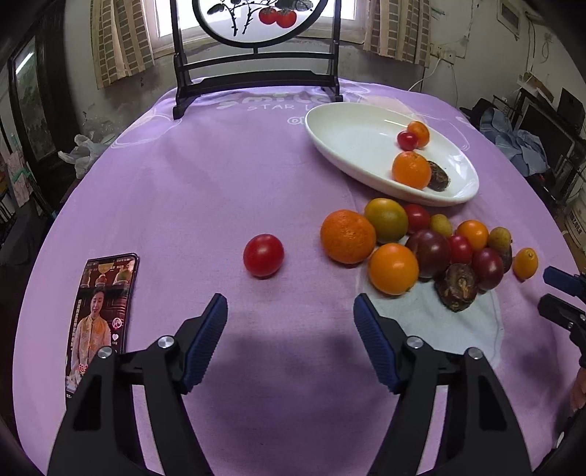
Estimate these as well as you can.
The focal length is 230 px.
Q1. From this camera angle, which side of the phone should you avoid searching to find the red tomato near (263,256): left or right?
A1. left

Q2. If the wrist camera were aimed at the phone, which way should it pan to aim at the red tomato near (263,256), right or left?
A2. right

